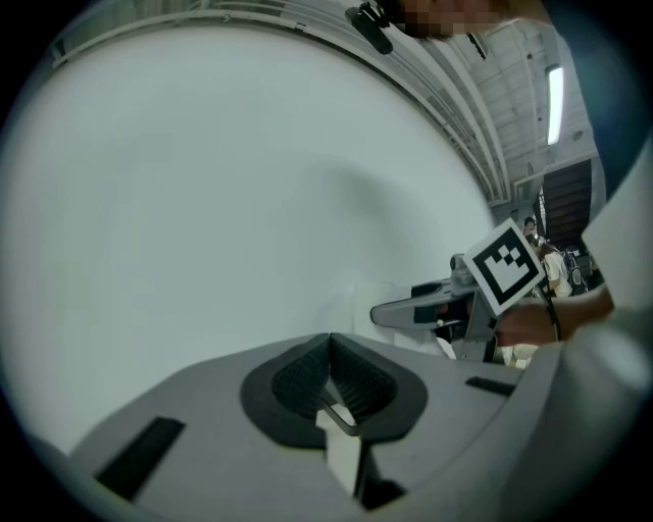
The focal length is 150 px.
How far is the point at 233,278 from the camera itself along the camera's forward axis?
0.174 meters

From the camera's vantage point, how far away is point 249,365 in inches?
2.40

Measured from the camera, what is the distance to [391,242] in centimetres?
32.3

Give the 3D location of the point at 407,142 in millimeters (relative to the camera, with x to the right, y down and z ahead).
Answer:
(331, -482, 493)

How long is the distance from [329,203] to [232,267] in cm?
18.4

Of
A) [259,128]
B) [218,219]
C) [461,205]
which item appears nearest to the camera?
[218,219]

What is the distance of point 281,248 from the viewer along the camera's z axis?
0.209 m

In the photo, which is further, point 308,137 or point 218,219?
point 308,137

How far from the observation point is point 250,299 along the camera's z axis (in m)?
0.180

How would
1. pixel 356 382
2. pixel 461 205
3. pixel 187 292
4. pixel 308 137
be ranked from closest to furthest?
pixel 356 382, pixel 187 292, pixel 308 137, pixel 461 205

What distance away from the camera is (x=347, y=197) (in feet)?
0.921

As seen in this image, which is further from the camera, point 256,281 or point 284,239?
point 284,239

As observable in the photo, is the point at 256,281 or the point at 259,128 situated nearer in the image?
the point at 256,281

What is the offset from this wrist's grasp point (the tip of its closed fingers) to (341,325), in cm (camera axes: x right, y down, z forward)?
(1.6, 5.2, 12.5)

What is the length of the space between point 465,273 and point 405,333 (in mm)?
97

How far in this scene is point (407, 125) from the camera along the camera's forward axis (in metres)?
0.556

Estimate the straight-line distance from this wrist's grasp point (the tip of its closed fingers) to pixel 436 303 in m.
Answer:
0.104

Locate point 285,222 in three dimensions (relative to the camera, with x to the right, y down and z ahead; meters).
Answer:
(-0.060, -0.055, 0.217)

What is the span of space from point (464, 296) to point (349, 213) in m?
0.220

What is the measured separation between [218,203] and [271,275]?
0.123 m

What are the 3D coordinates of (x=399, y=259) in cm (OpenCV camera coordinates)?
(16.5, -0.2, 32.8)

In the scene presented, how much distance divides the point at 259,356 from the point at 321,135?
1.266ft

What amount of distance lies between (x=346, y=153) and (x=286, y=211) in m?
0.214

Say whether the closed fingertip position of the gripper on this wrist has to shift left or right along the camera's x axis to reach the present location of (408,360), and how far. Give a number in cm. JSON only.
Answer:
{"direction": "right", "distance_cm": 3.5}

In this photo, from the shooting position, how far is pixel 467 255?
114mm

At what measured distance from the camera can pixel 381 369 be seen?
0.060 m

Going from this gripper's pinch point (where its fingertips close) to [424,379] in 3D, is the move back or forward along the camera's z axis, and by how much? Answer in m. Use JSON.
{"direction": "back", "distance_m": 0.061}
